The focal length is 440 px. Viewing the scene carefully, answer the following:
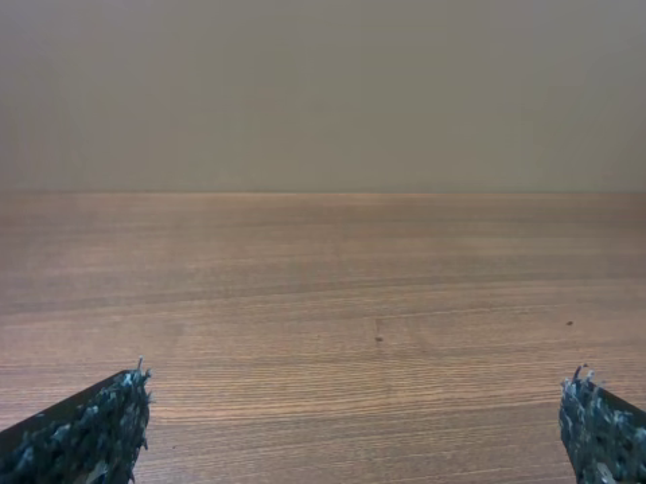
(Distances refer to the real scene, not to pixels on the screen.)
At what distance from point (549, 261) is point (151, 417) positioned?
0.413 meters

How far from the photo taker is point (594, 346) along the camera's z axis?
0.349 metres

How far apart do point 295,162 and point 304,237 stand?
0.146 metres

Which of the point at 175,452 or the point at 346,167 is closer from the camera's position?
the point at 175,452

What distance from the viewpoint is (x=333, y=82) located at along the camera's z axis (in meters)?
0.555

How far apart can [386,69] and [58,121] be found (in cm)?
41.4

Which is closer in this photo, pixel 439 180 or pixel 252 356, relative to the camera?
pixel 252 356

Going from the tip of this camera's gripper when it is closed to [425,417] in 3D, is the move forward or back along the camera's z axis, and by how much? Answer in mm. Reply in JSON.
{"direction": "forward", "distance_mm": 197}

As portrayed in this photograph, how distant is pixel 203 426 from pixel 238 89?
1.348ft

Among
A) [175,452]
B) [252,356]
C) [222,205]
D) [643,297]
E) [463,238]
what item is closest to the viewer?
[175,452]

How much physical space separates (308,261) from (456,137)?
0.295m

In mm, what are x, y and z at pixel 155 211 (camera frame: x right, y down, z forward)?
(-204, -37, 556)

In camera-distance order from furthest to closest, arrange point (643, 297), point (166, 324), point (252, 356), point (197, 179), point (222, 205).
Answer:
1. point (197, 179)
2. point (222, 205)
3. point (643, 297)
4. point (166, 324)
5. point (252, 356)

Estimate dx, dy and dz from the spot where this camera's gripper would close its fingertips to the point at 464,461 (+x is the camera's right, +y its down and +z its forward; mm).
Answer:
(81, 103, 168)

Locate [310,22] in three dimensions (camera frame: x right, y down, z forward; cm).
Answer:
(-1.4, -26.0, 51.8)

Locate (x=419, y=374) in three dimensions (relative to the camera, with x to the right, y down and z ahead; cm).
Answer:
(7.3, 10.1, 32.5)

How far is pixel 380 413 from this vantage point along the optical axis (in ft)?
0.966

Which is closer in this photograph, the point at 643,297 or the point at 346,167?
the point at 643,297

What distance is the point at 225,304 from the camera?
397 millimetres

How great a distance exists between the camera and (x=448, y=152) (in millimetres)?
608

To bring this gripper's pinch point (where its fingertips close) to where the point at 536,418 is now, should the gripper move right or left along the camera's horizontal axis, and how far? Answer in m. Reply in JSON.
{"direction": "right", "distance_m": 0.140}

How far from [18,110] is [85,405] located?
0.611 meters

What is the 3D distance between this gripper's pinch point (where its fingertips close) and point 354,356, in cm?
25.3

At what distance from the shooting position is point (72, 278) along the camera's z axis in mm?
430

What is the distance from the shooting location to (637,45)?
0.539 m

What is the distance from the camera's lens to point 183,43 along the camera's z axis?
528mm

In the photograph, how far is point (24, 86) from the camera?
54.6 cm
